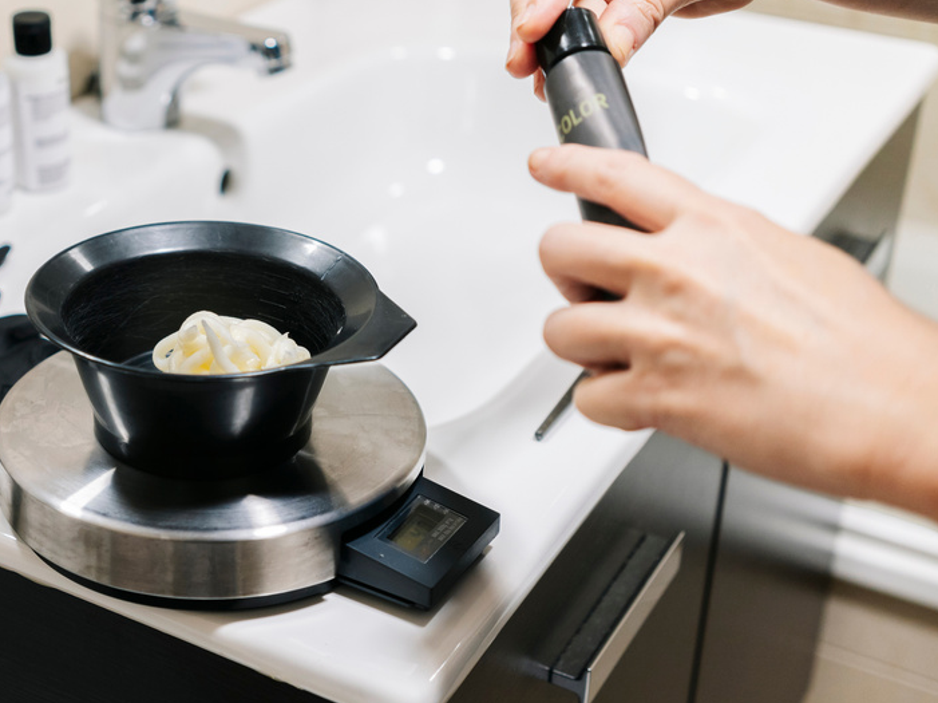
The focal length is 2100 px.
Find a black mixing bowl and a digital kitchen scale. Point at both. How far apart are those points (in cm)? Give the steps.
Black mixing bowl: at (220, 280), depth ≈ 90.4 cm
Digital kitchen scale: at (250, 513), depth ≈ 82.8 cm
Gap across the image ≈ 9.3 cm
Depth gap = 90.4 − 82.8 = 7.6 cm
Total distance = √(gap across the image² + depth gap²) = √(9.3² + 7.6²) = 12.0 cm
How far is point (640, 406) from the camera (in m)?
0.718
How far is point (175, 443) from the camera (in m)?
0.833
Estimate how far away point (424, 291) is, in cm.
127.3
